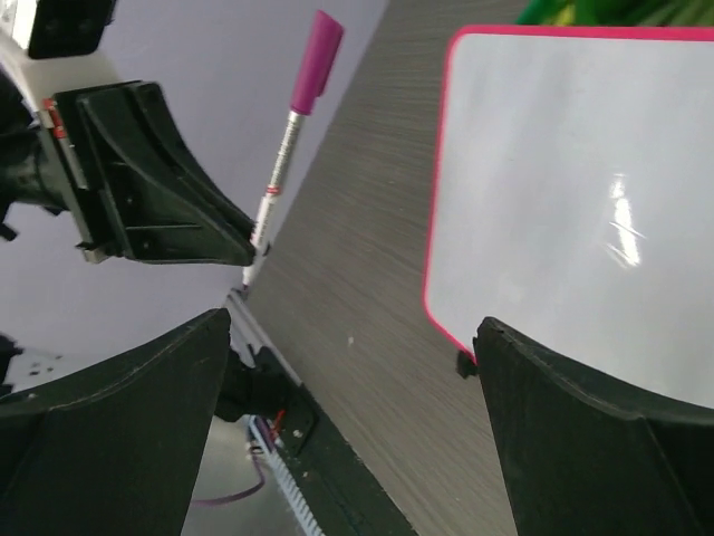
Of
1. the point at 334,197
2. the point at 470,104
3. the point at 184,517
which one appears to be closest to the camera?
the point at 184,517

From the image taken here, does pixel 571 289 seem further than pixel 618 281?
Yes

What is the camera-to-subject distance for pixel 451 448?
1.412 feet

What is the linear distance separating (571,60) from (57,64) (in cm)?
29.4

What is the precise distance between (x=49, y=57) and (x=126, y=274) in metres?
0.617

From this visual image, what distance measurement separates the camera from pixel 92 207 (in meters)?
0.255

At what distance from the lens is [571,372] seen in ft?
0.299

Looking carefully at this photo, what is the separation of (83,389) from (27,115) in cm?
27.4

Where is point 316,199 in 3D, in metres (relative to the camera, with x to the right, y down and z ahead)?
(-0.073, -0.118, 0.757)

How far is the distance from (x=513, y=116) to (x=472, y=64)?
0.059 metres

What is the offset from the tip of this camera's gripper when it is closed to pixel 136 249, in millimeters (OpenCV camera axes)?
(-133, -29, 117)

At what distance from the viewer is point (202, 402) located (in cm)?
12.2

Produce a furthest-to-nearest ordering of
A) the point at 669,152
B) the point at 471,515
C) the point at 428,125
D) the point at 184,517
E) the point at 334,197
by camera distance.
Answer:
the point at 334,197
the point at 428,125
the point at 471,515
the point at 669,152
the point at 184,517

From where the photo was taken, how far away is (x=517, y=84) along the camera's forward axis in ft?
0.995

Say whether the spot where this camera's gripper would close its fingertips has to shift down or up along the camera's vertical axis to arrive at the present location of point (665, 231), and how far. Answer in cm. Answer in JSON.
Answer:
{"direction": "up", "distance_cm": 3.7}

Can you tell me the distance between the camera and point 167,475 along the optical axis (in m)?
0.101

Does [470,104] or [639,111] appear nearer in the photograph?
[639,111]

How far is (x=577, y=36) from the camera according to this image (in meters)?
0.259

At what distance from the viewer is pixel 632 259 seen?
0.833ft

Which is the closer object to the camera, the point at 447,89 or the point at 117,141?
the point at 117,141

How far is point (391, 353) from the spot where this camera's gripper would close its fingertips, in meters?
0.389

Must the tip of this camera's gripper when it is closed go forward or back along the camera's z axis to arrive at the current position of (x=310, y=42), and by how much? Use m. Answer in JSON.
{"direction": "forward", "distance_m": 0.036}

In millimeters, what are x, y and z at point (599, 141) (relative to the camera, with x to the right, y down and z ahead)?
(143, -75, 257)

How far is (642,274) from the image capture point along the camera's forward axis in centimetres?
25.0

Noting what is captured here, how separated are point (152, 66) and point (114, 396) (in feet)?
2.436

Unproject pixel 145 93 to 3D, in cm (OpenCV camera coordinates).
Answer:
(-12.3, -10.1, 25.1)

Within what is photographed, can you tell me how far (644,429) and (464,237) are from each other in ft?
1.108
